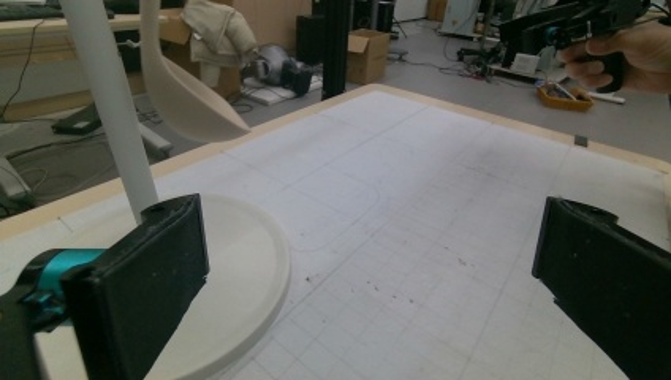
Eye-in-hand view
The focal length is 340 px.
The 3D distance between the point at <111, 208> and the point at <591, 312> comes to 42.1 cm.
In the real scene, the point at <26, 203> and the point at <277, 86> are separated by 167.5 cm, point to point.
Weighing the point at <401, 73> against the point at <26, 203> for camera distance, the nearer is the point at <26, 203>.
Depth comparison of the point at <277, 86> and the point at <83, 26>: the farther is the point at <277, 86>.
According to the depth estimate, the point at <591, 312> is 7.3 cm from the camera.
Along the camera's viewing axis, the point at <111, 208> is 37.0 cm out.
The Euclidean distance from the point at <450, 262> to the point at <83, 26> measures 32.6 cm.
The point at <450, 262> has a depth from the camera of 32.8 cm.
